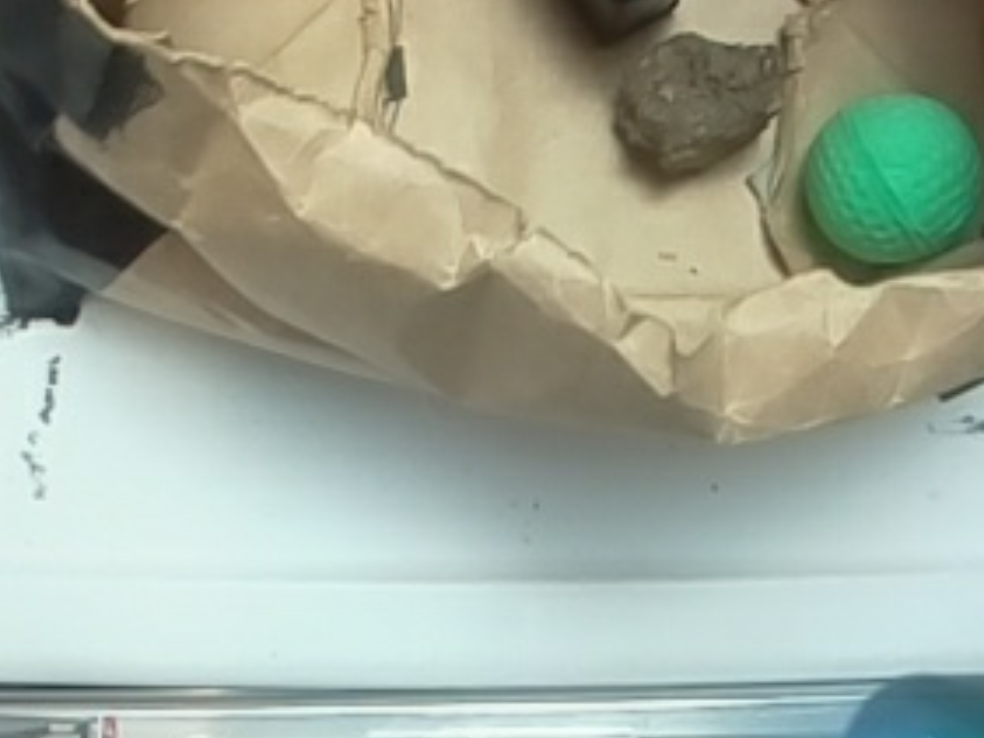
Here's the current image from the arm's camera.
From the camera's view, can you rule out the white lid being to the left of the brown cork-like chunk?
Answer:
no
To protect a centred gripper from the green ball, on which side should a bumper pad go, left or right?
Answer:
right
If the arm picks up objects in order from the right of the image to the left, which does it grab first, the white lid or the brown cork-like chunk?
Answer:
the brown cork-like chunk
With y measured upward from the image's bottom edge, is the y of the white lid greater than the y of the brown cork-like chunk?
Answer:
no
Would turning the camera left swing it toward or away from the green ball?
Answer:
away from
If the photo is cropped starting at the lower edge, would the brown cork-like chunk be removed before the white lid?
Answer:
no
